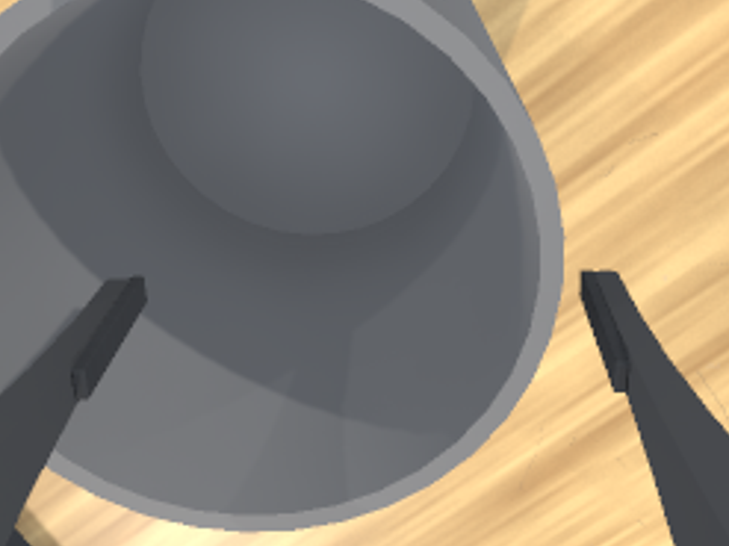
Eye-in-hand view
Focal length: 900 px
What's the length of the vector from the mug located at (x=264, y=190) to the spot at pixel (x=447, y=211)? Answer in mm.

Just about 48 mm.

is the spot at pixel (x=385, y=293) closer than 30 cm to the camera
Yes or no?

Yes.

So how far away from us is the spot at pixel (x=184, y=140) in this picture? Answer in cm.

20.8 cm from the camera.

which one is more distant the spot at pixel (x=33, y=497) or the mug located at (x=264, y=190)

Farther: the spot at pixel (x=33, y=497)

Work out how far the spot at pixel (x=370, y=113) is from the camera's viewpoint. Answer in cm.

I'd say 20.4 cm.

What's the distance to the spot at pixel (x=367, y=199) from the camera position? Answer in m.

0.214 m, roughly.

